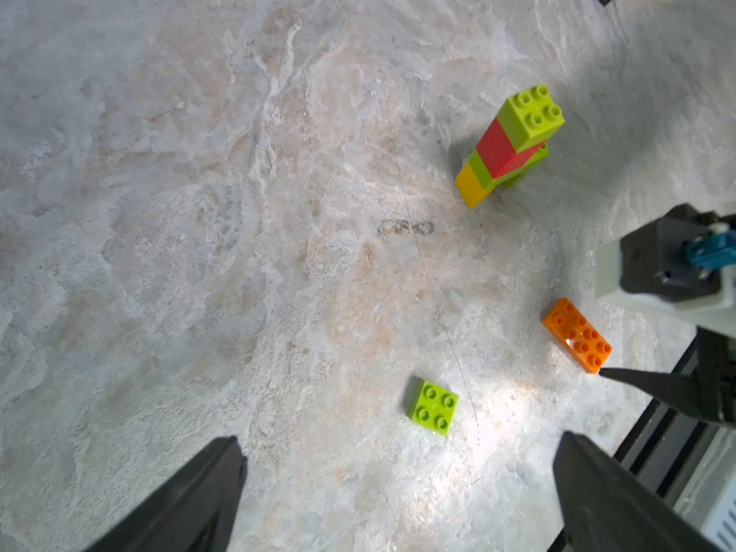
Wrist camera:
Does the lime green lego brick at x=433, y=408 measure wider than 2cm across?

Yes

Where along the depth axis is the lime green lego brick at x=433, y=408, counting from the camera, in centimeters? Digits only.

27.7

